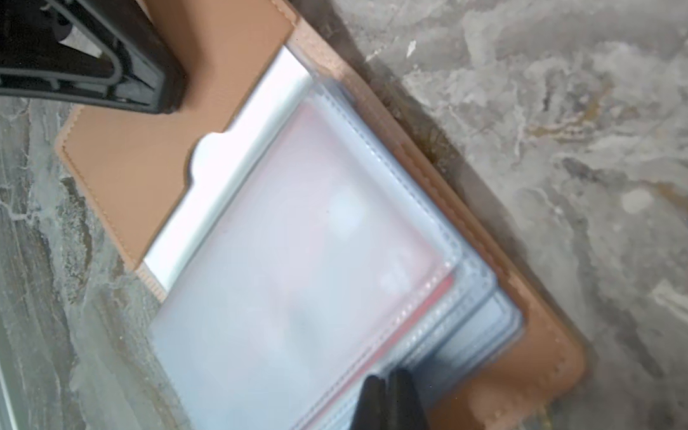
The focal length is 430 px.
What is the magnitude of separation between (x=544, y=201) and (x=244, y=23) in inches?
3.65

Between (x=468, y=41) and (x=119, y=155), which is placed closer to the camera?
(x=468, y=41)

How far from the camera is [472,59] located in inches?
3.64

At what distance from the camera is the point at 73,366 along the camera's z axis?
211 mm

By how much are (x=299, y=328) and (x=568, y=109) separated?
77mm

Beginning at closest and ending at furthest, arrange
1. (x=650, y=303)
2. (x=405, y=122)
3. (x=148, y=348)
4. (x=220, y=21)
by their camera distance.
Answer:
(x=650, y=303)
(x=405, y=122)
(x=220, y=21)
(x=148, y=348)

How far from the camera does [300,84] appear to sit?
0.360ft

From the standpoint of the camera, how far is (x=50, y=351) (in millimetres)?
224

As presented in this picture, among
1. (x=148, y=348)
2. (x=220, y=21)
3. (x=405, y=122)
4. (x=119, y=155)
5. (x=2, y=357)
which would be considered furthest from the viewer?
(x=2, y=357)

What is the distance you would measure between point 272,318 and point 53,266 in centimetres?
15.9

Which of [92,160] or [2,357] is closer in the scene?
[92,160]

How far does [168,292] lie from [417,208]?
0.084m

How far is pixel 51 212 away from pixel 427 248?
205 mm

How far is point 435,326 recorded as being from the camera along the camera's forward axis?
9.1 centimetres

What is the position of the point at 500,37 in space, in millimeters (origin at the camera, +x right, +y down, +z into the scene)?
(35, -37, 88)

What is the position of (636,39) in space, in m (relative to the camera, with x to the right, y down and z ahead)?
(0.056, -0.032, 0.073)

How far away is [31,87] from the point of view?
128 mm

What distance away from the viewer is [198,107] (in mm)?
130

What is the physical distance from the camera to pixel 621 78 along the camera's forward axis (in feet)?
0.247

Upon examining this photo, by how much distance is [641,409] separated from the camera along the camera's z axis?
8.0cm

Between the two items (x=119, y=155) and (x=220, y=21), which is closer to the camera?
(x=220, y=21)

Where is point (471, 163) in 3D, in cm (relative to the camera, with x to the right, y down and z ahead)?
(2.9, -1.1, 9.5)
